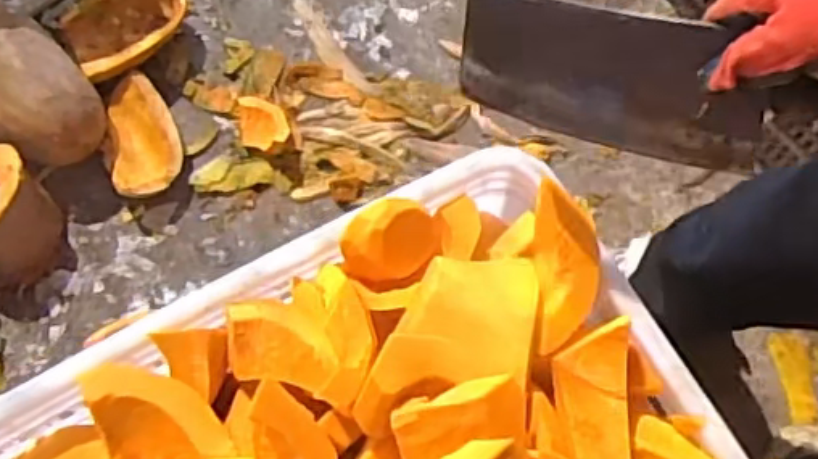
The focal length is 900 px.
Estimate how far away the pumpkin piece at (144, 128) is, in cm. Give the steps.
Edge pixels: (128, 74), (153, 197)
Physical size ≈ 16.8 cm
Size in the image = sqrt((153 - 128)^2 + (197 - 74)^2) = 126 px
Distance = focal length * physical size / size in the image = 900 * 16.8 / 126 = 120.0 cm
